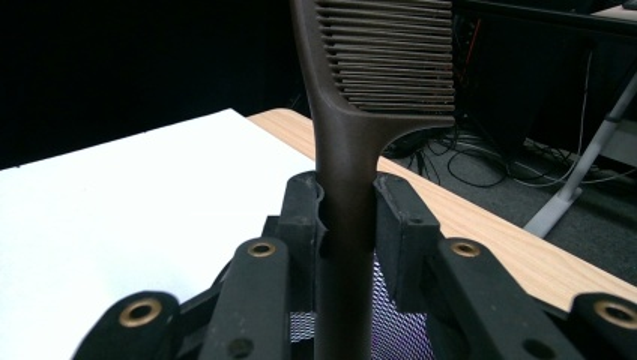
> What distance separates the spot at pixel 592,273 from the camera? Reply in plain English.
About 27.3 cm from the camera.
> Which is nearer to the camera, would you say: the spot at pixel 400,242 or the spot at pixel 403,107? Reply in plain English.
That's the spot at pixel 400,242.
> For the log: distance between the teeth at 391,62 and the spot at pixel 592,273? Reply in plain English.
Straight line: 29.8 cm.
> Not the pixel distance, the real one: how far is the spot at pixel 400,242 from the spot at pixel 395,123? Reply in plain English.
Roughly 3.7 cm.
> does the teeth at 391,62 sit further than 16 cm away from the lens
no
